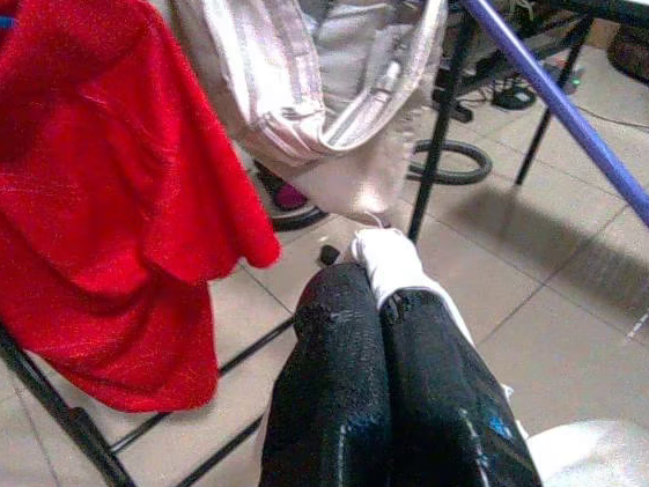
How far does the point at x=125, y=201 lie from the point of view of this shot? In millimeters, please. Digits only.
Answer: 426
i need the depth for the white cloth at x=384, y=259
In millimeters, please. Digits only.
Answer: 88
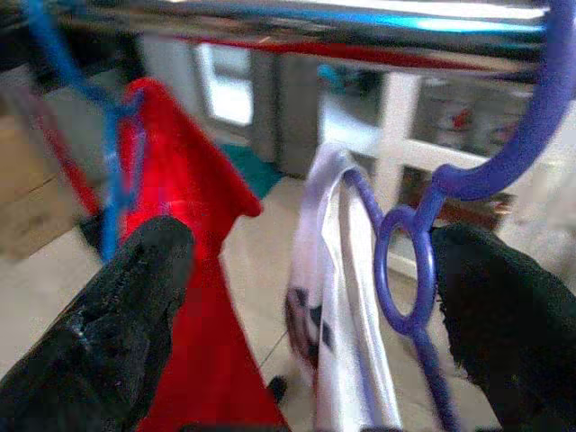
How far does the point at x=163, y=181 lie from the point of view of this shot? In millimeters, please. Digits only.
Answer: 264
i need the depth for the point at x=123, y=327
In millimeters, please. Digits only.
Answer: 64
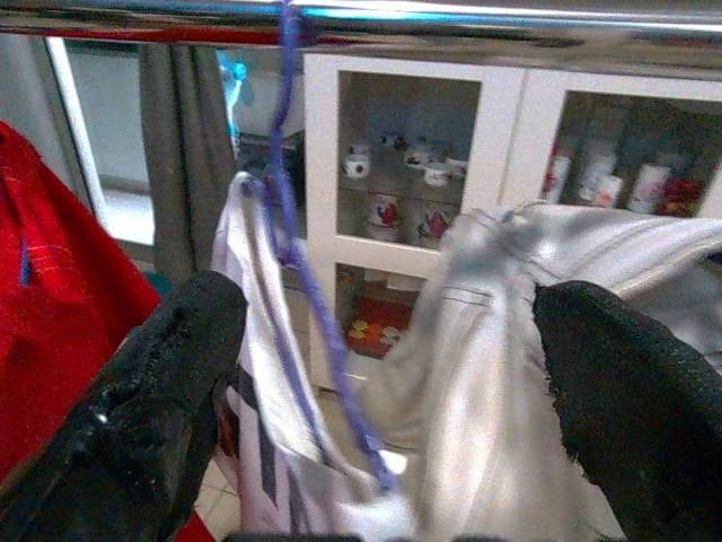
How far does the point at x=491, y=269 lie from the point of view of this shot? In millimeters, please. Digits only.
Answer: 259
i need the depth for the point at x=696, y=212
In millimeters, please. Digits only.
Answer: 741
